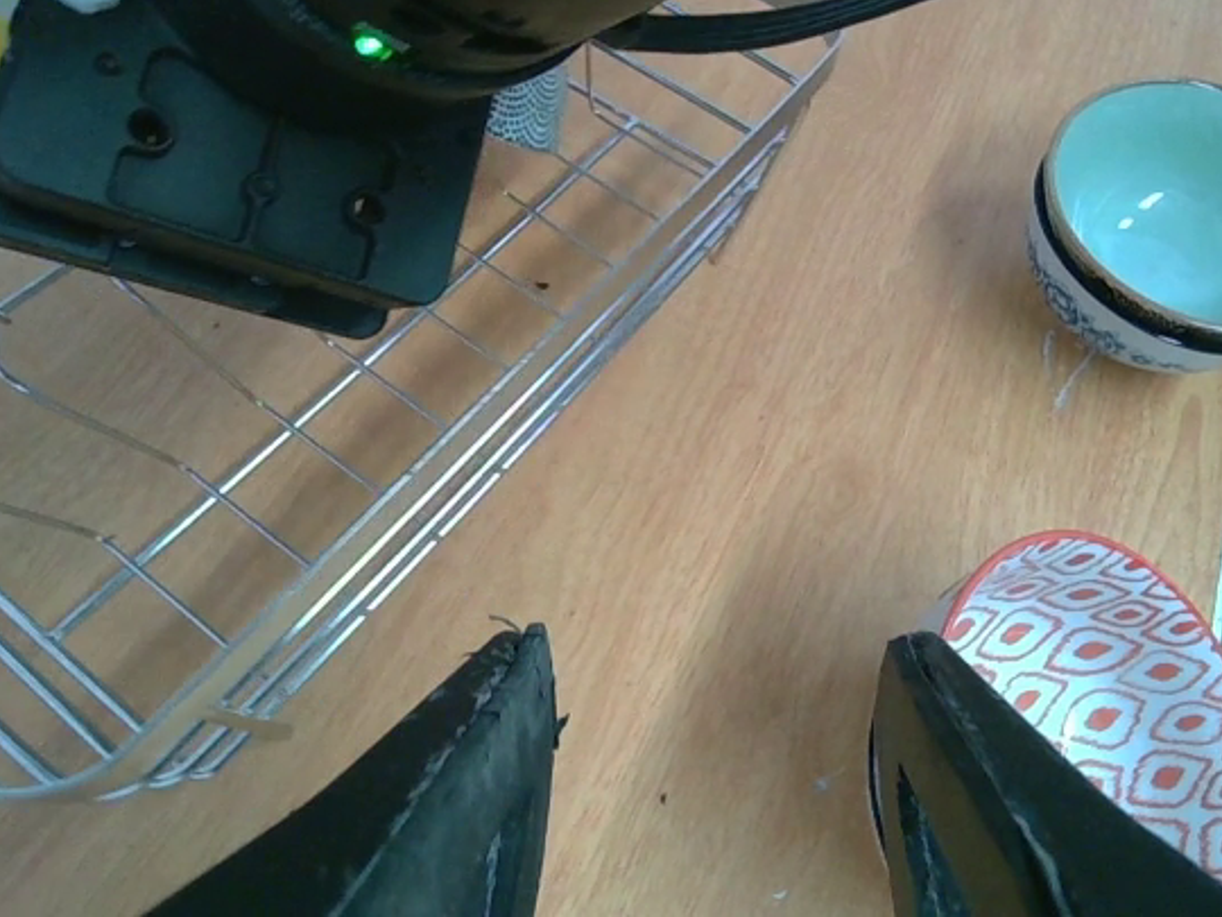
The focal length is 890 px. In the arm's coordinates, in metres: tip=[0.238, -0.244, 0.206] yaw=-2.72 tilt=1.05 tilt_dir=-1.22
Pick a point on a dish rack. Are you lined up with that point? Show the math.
Dish rack: at (177, 589)
Going straight down, the gripper lands at: (636, 853)
Gap right in the picture ≈ -0.152 m
Gap up in the picture ≈ 0.071 m
Picture right, in the arm's axes = (cos(yaw), sin(yaw)) = (cos(-2.72), sin(-2.72)) = (-0.912, -0.409)
Picture up, in the arm's axes = (-sin(yaw), cos(yaw)) = (0.409, -0.912)
Move = gap right * picture right + gap up * picture up = -0.152 * (-0.912, -0.409) + 0.071 * (0.409, -0.912) = (0.168, -0.003) m
Goal = tip + move = (0.238, -0.244) + (0.168, -0.003) = (0.406, -0.247) m
Distance to move = sqrt(0.168^2 + (-0.003)^2) = 0.168 m
Lined up (within 0.02 m)? 0.168 >= 0.02, so no
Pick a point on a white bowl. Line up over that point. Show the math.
White bowl: at (1218, 225)
Going straight down, the gripper lands at: (636, 853)
Gap right in the picture ≈ 0.231 m
Gap up in the picture ≈ 0.234 m
Picture right, in the arm's axes = (cos(yaw), sin(yaw)) = (cos(-2.72), sin(-2.72)) = (-0.912, -0.409)
Picture up, in the arm's axes = (-sin(yaw), cos(yaw)) = (0.409, -0.912)
Move = gap right * picture right + gap up * picture up = 0.231 * (-0.912, -0.409) + 0.234 * (0.409, -0.912) = (-0.115, -0.308) m
Goal = tip + move = (0.238, -0.244) + (-0.115, -0.308) = (0.123, -0.552) m
Distance to move = sqrt((-0.115)^2 + (-0.308)^2) = 0.329 m
Lined up already (within 0.02 m)? 0.329 >= 0.02, so no
